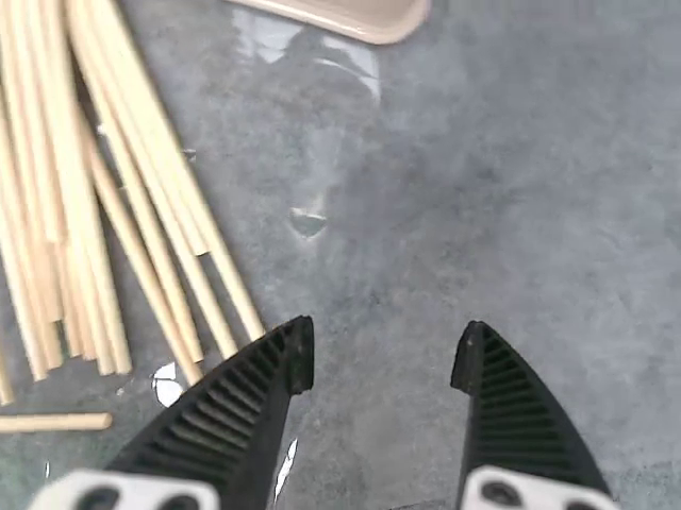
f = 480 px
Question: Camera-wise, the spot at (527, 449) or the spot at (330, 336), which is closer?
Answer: The spot at (527, 449).

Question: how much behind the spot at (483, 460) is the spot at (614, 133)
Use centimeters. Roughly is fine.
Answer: 12 cm.

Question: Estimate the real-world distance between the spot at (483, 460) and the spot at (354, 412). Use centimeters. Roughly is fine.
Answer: 13 cm.

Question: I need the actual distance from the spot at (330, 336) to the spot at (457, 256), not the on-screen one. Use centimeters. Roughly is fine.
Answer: 6 cm.

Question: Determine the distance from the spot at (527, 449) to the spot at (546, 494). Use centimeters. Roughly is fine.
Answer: 1 cm.

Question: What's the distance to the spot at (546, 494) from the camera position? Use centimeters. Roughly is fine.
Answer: 7 cm.

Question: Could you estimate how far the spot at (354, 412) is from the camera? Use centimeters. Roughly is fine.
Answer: 20 cm.

